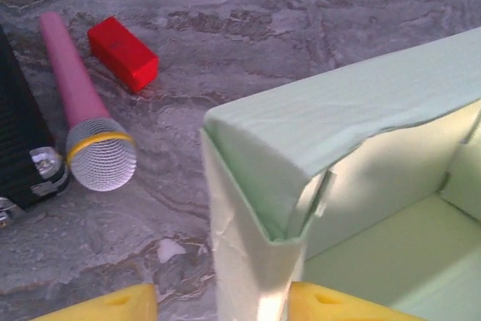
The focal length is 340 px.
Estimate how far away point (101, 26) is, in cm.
29.5
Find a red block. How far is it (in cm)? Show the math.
Pixel: (122, 51)
Opposite edges: (108, 68), (137, 38)
Span in pixels = √((137 - 108)² + (68 - 38)²) = 42 px
Actual span ≈ 3.8 cm
Distance = focal length · actual span / span in pixels = 340 · 3.8 / 42 = 30.8 cm
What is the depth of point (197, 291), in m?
0.265
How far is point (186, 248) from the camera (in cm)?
27.5
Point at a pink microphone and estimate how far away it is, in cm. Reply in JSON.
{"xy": [76, 99], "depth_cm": 26.3}
